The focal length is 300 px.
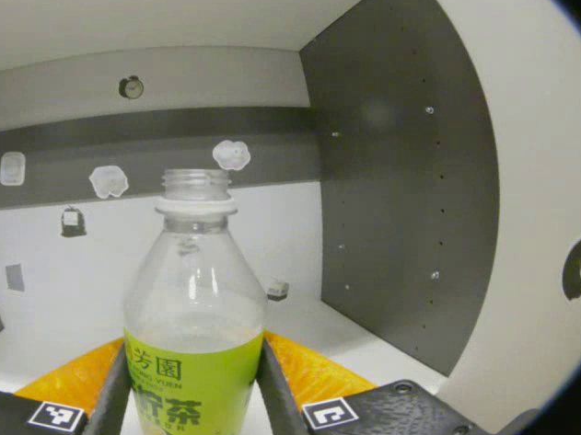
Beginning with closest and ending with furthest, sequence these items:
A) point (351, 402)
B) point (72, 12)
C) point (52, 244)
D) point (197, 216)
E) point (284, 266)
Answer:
point (351, 402) < point (197, 216) < point (72, 12) < point (52, 244) < point (284, 266)

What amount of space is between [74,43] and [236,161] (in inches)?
10.55

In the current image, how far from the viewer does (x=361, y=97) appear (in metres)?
0.30

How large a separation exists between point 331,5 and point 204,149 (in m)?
0.26

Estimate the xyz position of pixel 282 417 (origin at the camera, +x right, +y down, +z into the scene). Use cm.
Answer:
(0.4, 7.7, 8.0)

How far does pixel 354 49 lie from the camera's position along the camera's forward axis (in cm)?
28.0

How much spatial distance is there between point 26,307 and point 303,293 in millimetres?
391

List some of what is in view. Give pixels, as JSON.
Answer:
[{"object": "clear uncapped bottle", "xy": [192, 368]}]

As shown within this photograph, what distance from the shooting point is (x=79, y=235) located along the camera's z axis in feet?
0.90

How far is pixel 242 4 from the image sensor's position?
0.23 meters

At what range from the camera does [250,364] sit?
4.43 inches

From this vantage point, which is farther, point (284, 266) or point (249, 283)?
point (284, 266)

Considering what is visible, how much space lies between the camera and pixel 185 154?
32.0 cm

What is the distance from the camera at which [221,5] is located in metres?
0.23

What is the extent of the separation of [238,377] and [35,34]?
0.39 metres

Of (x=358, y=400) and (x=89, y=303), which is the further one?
(x=89, y=303)

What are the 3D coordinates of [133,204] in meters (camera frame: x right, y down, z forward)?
(-0.178, -0.016, 0.300)

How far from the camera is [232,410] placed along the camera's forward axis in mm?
110
